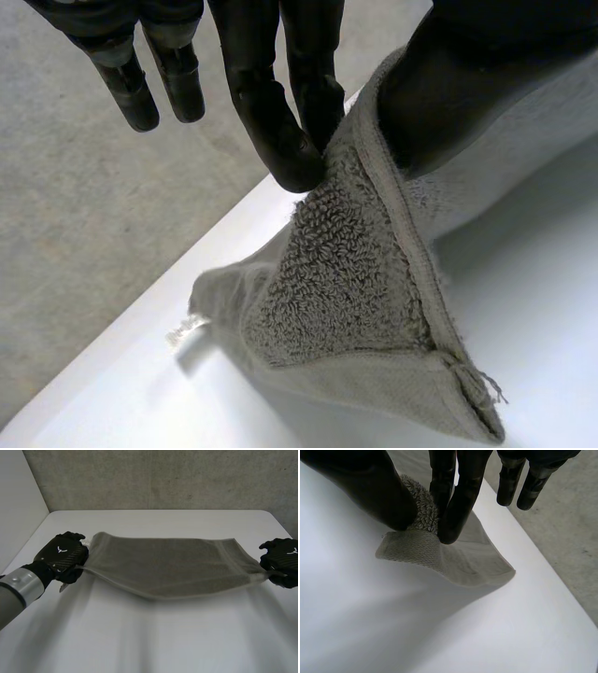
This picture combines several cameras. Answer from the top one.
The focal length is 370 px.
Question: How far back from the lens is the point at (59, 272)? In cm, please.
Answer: roughly 58.1cm

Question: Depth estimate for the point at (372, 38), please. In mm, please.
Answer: roughly 898mm

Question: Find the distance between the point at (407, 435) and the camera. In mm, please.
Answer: roughly 195mm

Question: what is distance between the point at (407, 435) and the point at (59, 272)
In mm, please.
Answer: roughly 588mm

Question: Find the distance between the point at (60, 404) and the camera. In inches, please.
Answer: roughly 19.2in

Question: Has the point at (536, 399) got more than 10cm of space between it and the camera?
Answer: yes

